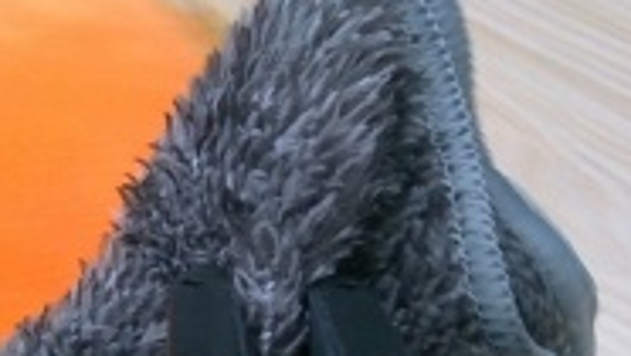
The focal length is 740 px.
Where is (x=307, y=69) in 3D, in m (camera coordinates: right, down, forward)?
(-0.002, -0.014, 0.100)

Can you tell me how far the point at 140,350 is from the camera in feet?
0.31

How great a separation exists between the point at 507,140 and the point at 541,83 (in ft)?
0.10

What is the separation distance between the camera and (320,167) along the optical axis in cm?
9.9

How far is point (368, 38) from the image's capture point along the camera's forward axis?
10.1cm

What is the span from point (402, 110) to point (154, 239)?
0.04 metres

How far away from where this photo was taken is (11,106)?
0.14 meters

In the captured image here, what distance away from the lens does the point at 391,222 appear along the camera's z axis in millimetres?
104

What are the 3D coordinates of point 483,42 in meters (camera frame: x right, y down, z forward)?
(0.057, -0.046, 0.279)

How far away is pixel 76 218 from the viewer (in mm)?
133

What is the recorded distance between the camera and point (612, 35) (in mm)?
275

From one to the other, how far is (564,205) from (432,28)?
133mm

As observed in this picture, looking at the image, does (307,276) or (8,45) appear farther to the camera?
(8,45)

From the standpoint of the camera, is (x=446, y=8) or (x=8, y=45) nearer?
(x=446, y=8)

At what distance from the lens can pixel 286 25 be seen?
104mm

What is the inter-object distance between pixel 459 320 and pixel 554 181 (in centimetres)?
14.0

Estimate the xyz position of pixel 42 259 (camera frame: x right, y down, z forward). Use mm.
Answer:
(-50, 15, 129)

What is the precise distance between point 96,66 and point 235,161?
0.06 meters

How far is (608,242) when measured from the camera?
211 millimetres

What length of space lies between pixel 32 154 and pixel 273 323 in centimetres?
6.8

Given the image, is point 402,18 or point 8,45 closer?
point 402,18
